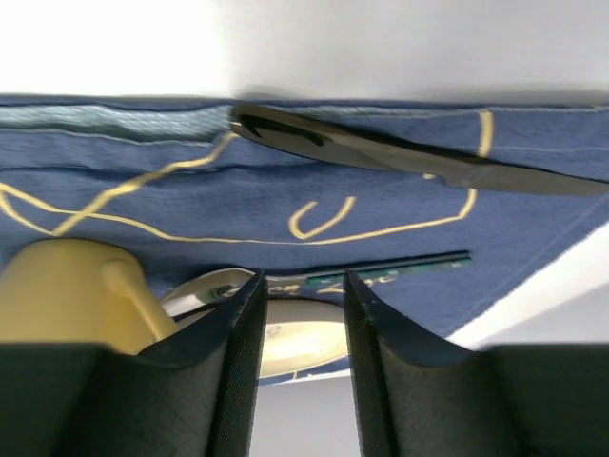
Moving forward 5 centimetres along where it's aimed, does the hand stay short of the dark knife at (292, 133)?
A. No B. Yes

A

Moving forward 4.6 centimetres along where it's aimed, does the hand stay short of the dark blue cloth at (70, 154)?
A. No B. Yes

A

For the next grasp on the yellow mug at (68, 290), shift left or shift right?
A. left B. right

A

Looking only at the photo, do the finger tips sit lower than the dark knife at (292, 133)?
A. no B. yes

B

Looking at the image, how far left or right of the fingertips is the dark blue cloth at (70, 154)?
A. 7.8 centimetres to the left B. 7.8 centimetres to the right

A

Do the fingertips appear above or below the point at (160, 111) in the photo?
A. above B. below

B

